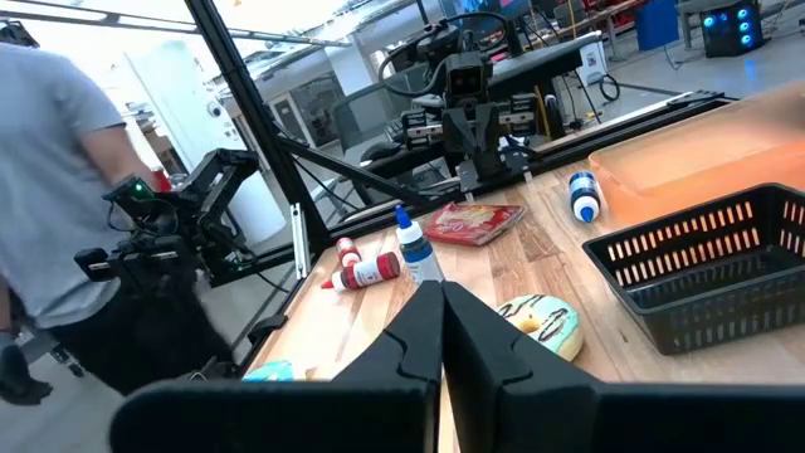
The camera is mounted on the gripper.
[request] Because of the blue-tipped bottle at (585, 200), which side of the frame is the risky lane, left or right?
[reply] right
[request] Poking the black basket at (702, 269) so it moves away from the image's vertical centre line: left or right side?
[reply] left
[request] To turn away from the blue-tipped bottle at (585, 200), should the wrist camera pan left or right?
[reply] left
